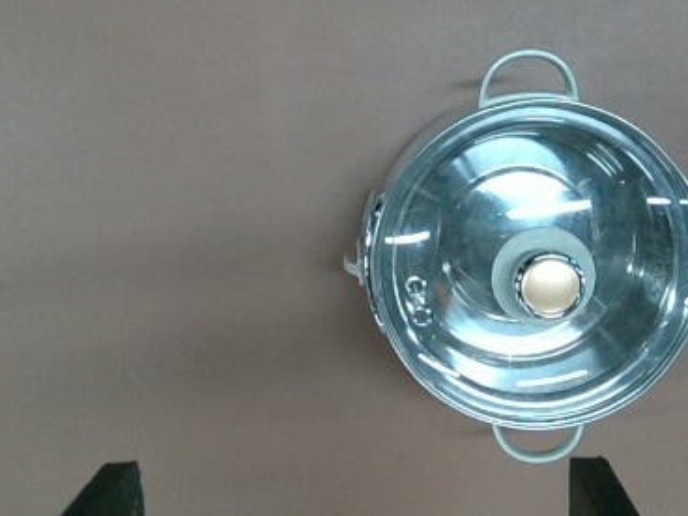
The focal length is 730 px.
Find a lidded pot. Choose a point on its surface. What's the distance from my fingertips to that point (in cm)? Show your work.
Where the fingertips would meet: pixel (357, 472), depth ≈ 16.4 cm
Lidded pot: pixel (535, 286), depth ≈ 47.1 cm
Ahead = object depth − fingertip depth = 47.1 − 16.4 = 30.7 cm
Right of the fingertips ≈ 9.6 cm
Down from the fingertips ≈ -0.9 cm
Straight-line distance = √(ahead² + right² + down²) = √(30.7² + 9.6² + (-0.9)²) = 32.2 cm
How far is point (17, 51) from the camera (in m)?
0.639
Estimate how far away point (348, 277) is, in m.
0.657
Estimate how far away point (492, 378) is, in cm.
56.4
